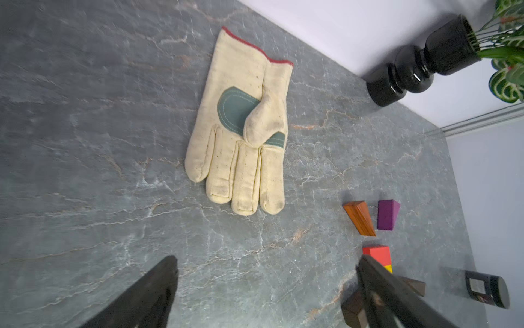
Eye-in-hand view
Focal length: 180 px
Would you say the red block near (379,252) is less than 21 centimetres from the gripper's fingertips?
No
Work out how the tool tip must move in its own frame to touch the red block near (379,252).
Right 21.0 centimetres, down 20.1 centimetres, forward 16.7 centimetres
